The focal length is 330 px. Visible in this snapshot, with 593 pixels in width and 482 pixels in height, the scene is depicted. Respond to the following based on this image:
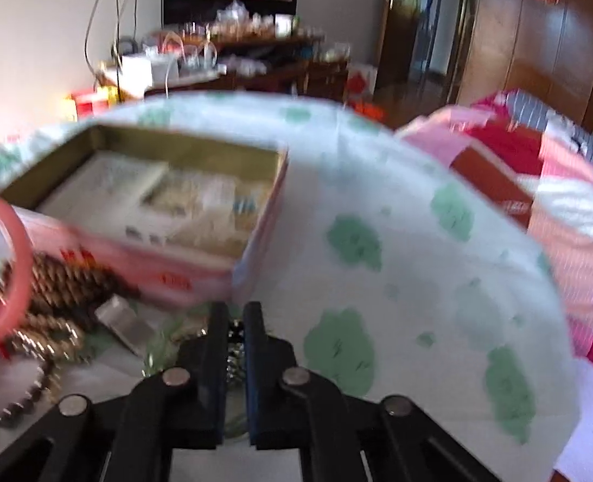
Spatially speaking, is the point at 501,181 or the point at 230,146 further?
the point at 501,181

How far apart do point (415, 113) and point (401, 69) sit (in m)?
0.995

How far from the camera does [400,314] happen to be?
0.684 ft

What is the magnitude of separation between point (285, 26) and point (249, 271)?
162.0 cm

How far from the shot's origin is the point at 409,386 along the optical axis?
16.8 centimetres

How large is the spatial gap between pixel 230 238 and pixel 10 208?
5.95 inches

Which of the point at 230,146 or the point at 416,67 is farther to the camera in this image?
the point at 416,67

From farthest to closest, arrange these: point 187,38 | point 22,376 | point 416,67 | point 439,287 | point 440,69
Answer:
1. point 440,69
2. point 416,67
3. point 187,38
4. point 439,287
5. point 22,376

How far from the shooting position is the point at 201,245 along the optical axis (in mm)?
228

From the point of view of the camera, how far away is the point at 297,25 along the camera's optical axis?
1532 millimetres

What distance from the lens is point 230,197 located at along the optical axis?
0.900ft

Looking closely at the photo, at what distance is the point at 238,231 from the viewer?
244mm

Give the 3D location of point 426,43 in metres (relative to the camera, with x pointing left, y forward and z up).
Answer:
(-1.831, 3.554, 2.490)

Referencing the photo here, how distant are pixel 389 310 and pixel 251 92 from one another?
156.7cm

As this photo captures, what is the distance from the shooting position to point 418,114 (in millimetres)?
2722

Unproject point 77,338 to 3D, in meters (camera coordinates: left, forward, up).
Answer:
(0.113, 0.144, -0.055)

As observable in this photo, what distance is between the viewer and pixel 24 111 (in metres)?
1.020
